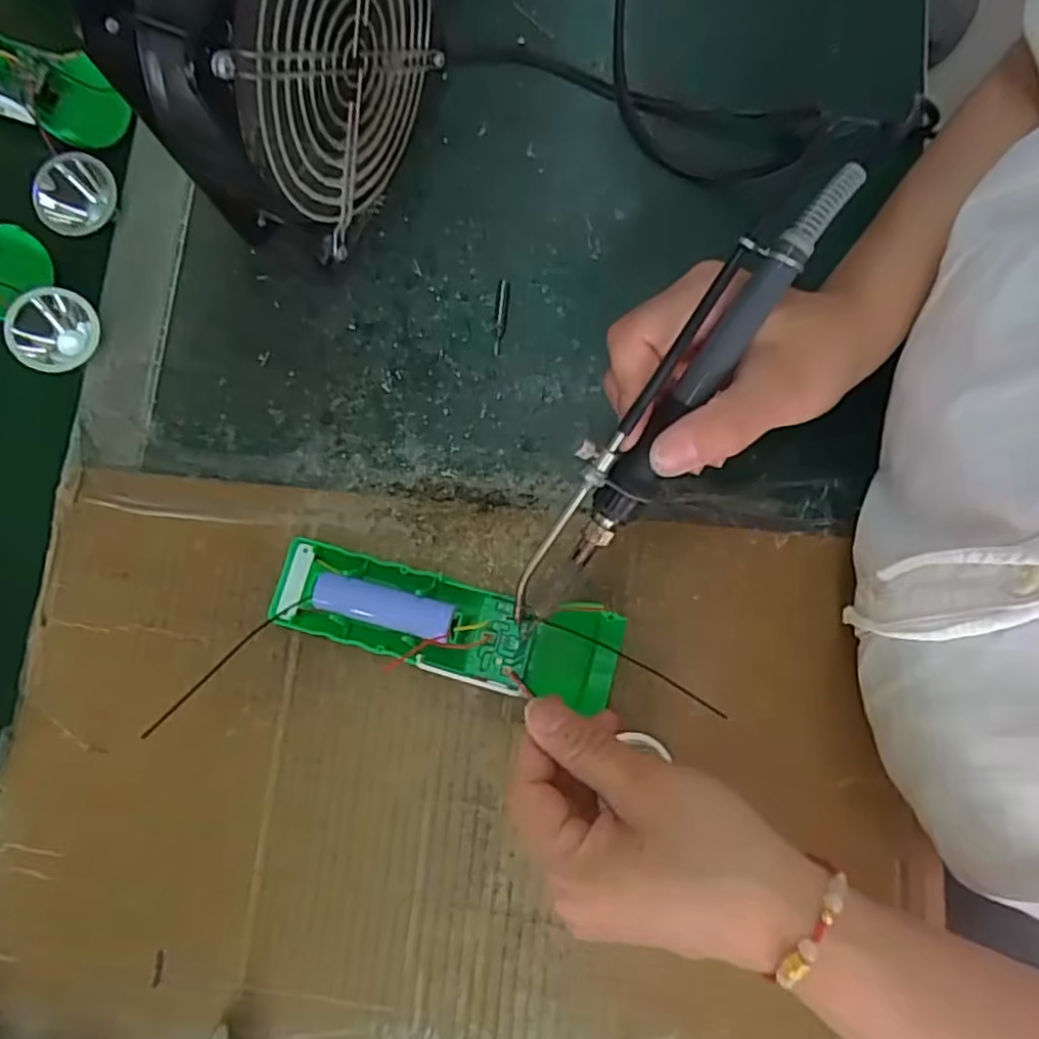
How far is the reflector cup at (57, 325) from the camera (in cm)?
36.0
